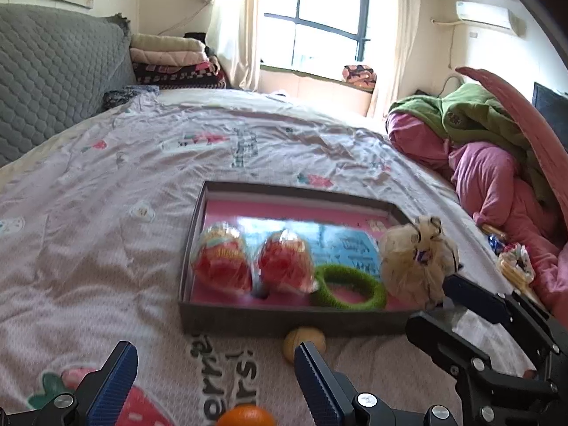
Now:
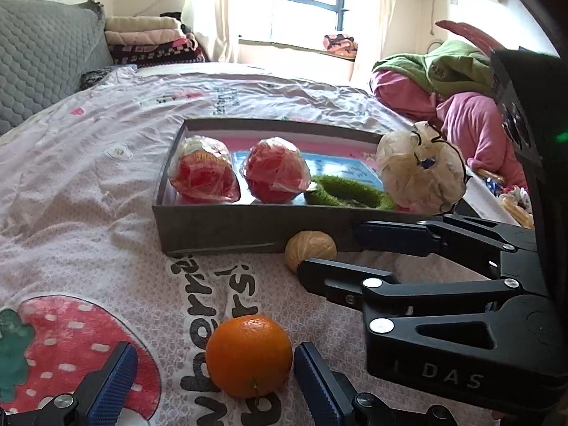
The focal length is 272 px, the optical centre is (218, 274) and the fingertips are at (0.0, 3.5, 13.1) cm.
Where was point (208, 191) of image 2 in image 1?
[225, 283]
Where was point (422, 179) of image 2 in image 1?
[415, 276]
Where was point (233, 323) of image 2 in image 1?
[236, 412]
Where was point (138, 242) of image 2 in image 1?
[162, 321]
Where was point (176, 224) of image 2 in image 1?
[196, 317]
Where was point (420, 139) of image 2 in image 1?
[420, 237]
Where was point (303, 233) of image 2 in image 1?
[300, 330]
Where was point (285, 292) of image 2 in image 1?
[280, 379]
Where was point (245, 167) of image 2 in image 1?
[259, 259]
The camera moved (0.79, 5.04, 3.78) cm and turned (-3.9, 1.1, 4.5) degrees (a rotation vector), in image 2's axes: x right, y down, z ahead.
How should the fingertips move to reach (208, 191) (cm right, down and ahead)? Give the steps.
Same point in image 1: (225, 283)
Lens distortion: small
Without the rotation = (225, 283) rotated by (3.9, -1.1, -4.5) degrees = (220, 264)
Disparity in y = 264 - 191 = 73 px
Pixels from centre = 264 - 274 = -10 px
Depth = (focal length * move down - pixels from centre * move ahead) / disparity = (272 * 5.04 - (-10) * 3.78) / 73 = (1370.88 - (-37.8)) / 73 = 1408.68 / 73 = 19.3 cm
Right of the camera: about -0.7 cm
Down from the camera: about -6.1 cm
From the fingertips = (right, down, depth) - fingertips = (-0.7, -6.1, 19.3) - (0.0, 3.5, 13.1) = (-0.7, -9.6, 6.2) cm
Would closing now pinch that exact spot? no
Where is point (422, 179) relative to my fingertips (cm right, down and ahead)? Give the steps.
Same point in image 1: (415, 276)
Lens distortion: too large to triangulate
Estimated depth: about 15.9 cm
Right of the camera: about 16.1 cm
Down from the camera: about -7.5 cm
From the fingertips = (right, down, depth) - fingertips = (16.1, -7.5, 15.9) - (0.0, 3.5, 13.1) = (16.1, -11.0, 2.8) cm
Would closing now pinch that exact spot? no
